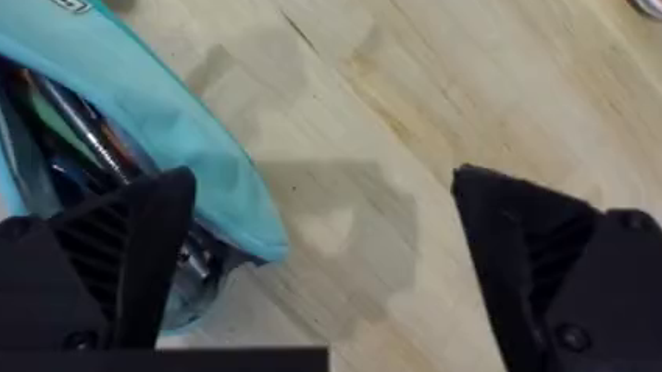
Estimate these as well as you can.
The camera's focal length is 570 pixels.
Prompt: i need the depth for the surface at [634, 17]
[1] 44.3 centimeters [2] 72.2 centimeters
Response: 1

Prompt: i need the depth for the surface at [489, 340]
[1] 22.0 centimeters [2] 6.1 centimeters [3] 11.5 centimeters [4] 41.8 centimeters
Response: 4

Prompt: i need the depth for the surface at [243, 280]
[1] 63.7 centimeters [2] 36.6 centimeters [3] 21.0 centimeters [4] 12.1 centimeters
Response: 2

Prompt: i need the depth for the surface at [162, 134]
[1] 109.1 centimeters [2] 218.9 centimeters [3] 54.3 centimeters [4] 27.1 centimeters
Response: 4

